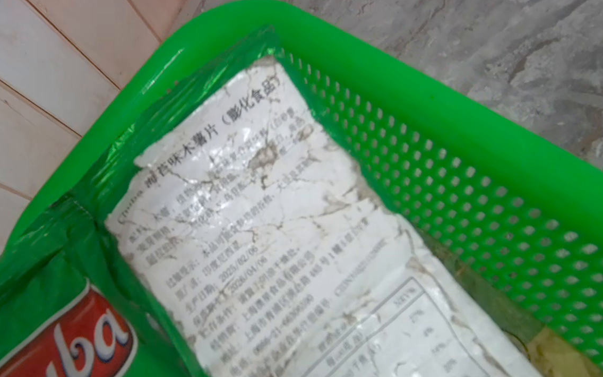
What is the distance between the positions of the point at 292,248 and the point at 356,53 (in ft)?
0.408

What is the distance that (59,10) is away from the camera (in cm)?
27.4

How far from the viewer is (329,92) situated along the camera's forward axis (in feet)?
0.685

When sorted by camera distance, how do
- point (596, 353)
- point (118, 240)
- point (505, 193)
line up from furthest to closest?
point (596, 353), point (505, 193), point (118, 240)

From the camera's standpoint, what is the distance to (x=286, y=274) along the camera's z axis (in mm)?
93

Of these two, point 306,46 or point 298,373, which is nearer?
point 298,373

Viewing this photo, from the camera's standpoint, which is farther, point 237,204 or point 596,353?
point 596,353

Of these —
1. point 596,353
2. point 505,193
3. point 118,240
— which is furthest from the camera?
point 596,353

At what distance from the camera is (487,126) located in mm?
166

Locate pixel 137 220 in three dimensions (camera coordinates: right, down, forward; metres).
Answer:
(-0.043, 0.008, 0.087)

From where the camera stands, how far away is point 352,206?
0.103 metres

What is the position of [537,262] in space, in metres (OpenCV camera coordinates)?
(0.102, 0.032, 0.182)

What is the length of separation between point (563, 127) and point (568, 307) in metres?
0.121

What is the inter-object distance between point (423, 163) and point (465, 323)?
102mm

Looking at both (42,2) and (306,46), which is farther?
(42,2)

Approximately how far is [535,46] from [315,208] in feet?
0.831

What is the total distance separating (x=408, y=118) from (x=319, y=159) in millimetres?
89

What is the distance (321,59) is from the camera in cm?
19.9

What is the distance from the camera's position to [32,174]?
0.930ft

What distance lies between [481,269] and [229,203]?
168mm

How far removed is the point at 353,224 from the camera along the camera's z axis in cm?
10.1

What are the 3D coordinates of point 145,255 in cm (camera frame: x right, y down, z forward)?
(-4.0, 1.6, 8.5)

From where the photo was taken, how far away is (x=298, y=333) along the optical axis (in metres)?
0.089
